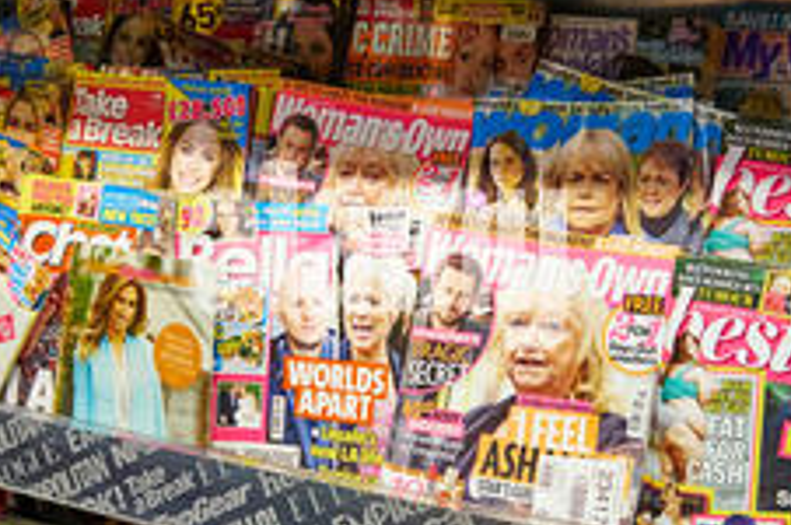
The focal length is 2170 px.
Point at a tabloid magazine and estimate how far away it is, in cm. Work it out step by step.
Location: (530, 376)
Edges: (481, 505), (579, 246)
Apparent size = sqrt((579 - 481)^2 + (505 - 246)^2) = 277 px
Actual size: about 23.9 cm
Distance = focal length * actual size / apparent size = 2170 * 23.9 / 277 = 187.2 cm
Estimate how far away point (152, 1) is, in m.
2.337
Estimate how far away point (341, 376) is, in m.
1.940
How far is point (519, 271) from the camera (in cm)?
190.7
